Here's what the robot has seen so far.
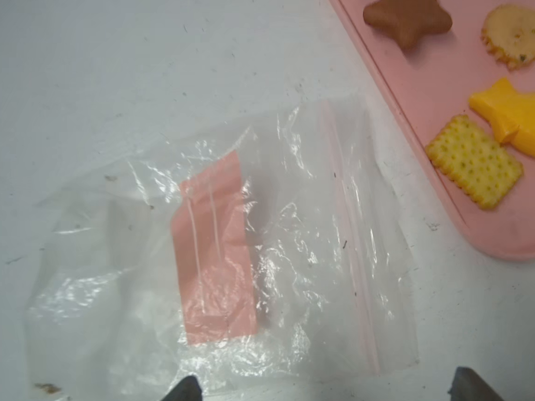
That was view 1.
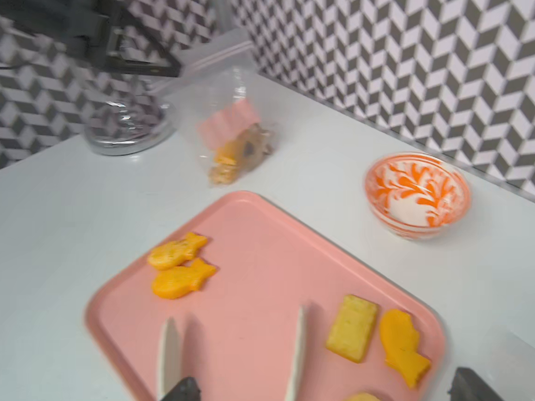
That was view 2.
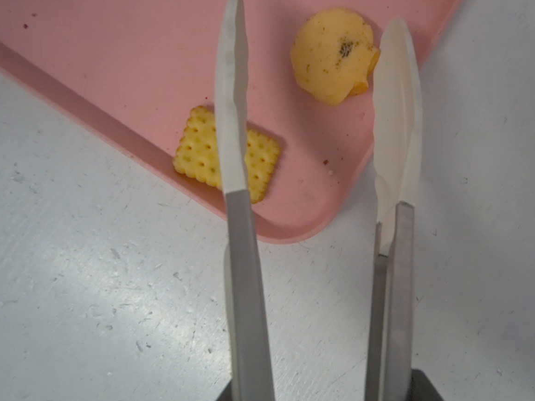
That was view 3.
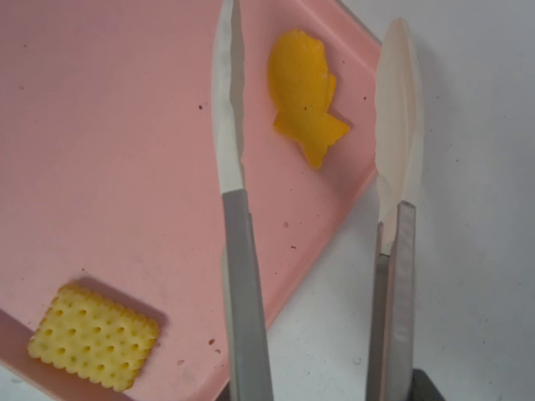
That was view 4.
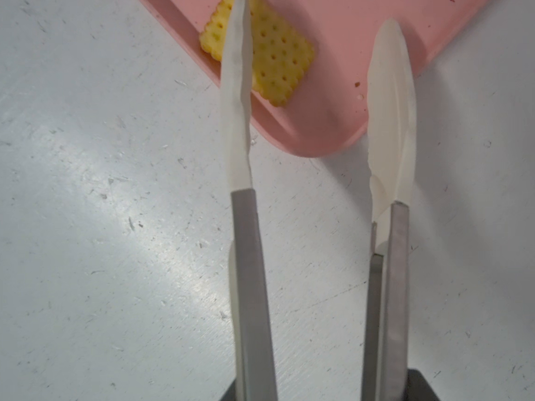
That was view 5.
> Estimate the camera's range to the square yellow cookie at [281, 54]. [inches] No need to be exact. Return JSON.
{"result_in": 6}
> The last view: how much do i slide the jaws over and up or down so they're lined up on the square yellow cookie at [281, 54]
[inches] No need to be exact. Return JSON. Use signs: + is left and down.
{"left_in": 1, "down_in": -3}
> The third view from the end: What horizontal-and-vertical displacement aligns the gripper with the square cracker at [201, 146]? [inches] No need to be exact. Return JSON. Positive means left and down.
{"left_in": 2, "down_in": -2}
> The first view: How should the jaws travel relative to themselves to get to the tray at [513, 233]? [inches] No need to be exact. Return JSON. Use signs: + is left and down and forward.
{"left_in": -4, "down_in": 0, "forward_in": 3}
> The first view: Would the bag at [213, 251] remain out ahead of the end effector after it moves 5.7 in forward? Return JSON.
{"result": false}
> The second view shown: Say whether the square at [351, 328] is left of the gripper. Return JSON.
{"result": false}
